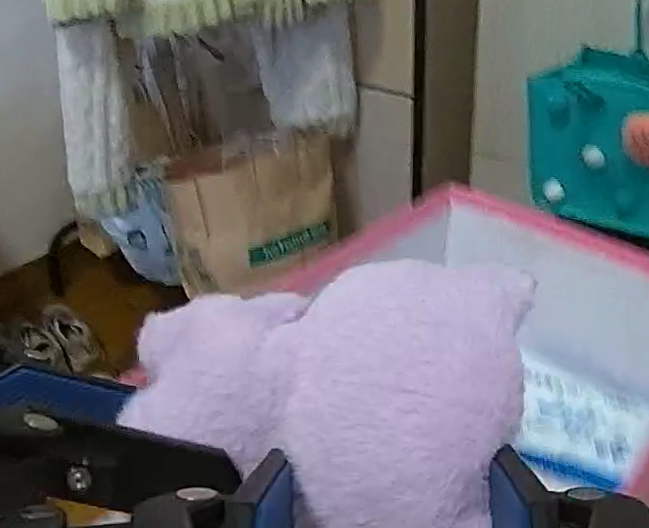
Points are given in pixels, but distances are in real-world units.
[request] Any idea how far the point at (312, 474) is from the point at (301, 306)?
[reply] Just about 0.05 m.
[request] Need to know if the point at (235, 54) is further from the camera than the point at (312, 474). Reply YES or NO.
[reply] YES
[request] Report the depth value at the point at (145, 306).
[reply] Depth: 1.72 m.
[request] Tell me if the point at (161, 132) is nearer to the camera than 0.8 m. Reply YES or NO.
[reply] NO
